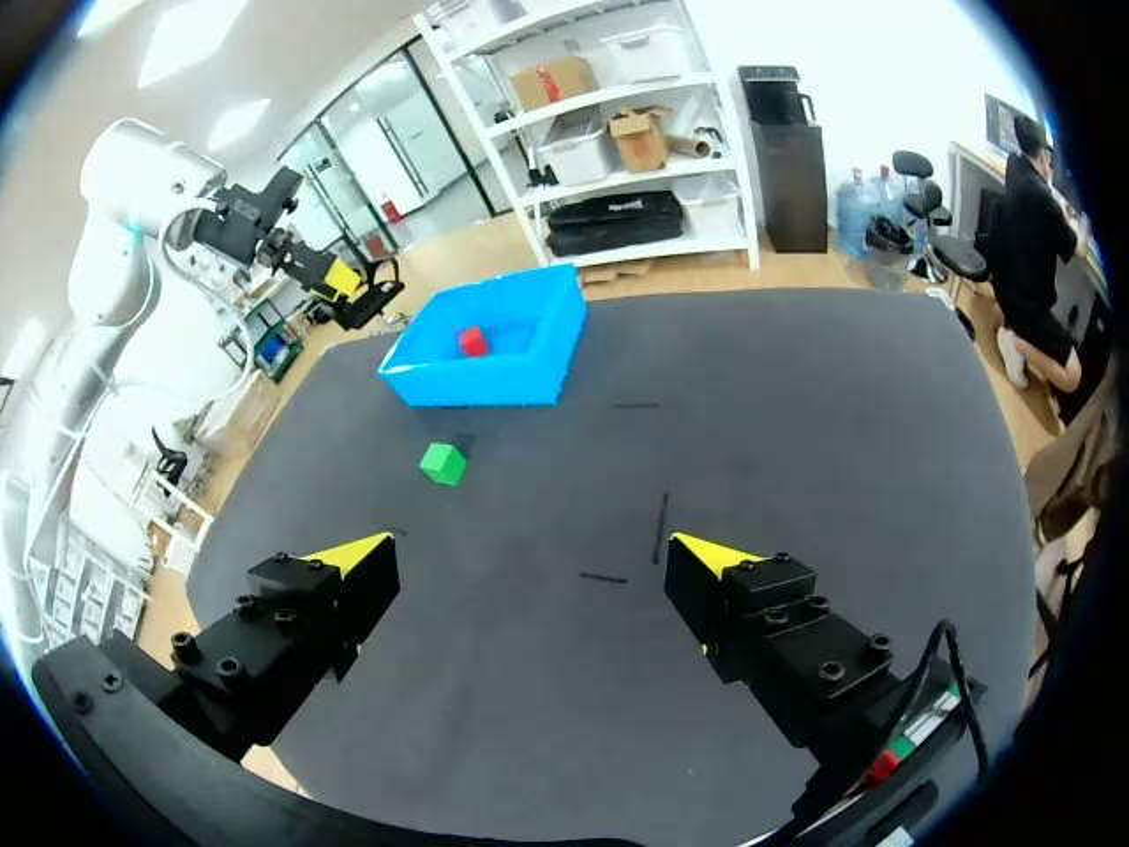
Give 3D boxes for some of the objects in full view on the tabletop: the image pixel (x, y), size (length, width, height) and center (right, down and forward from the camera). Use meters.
- green cube: [445, 464], [0.034, 0.033, 0.027], [-0.119, 0.046, 0.361] m

